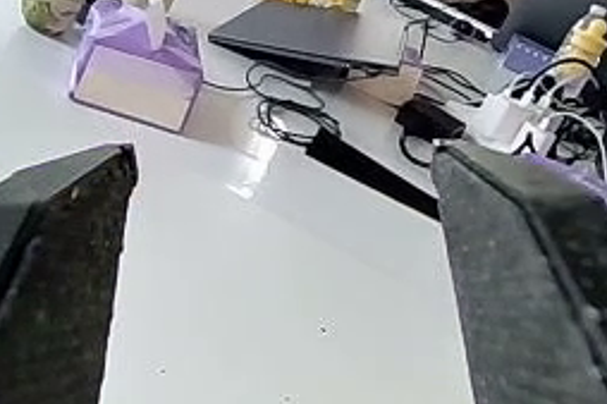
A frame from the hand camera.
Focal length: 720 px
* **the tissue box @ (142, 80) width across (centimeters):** 10.0
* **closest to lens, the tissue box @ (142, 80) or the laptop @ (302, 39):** tissue box
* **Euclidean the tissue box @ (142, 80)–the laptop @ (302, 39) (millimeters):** 354
